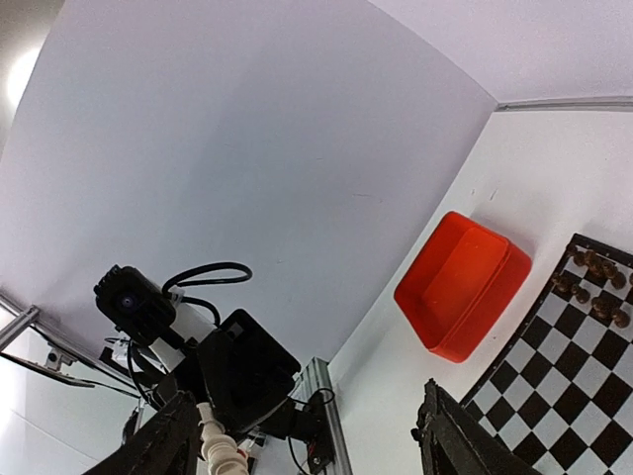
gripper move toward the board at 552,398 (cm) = 24.7 right / 17.1 down / 9.5 forward
